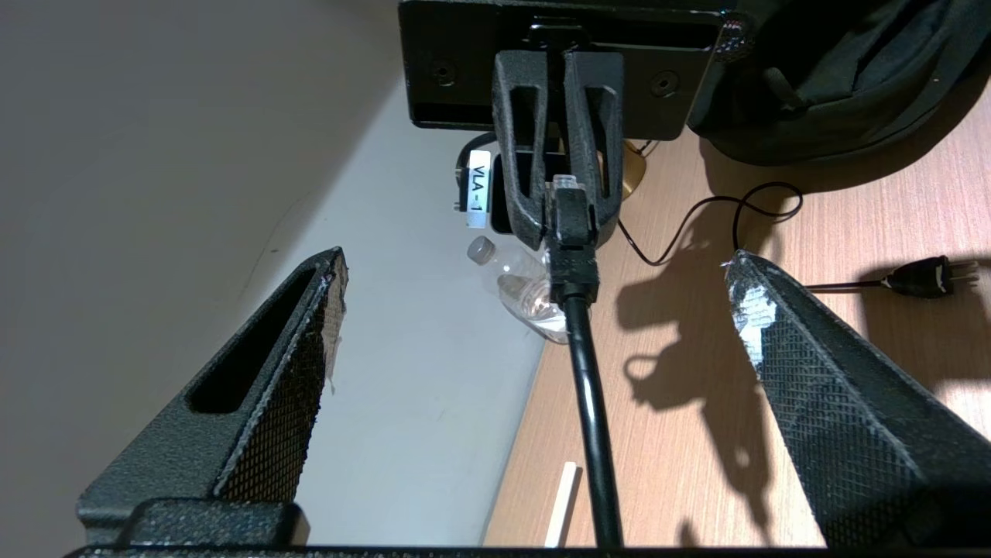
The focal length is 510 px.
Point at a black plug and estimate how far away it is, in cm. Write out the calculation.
Location: (924, 280)
Edges: (925, 259), (932, 298)
Size in pixels = √((932 - 925)² + (298 - 259)²) = 40 px
Physical size ≈ 3.0 cm
Distance from the camera = focal length · physical size / size in pixels = 510 · 3.0 / 40 = 38.2 cm
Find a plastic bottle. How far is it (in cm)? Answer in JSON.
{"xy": [514, 272], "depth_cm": 62.4}
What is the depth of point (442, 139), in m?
0.668
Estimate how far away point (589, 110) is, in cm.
15.7
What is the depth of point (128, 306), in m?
0.424
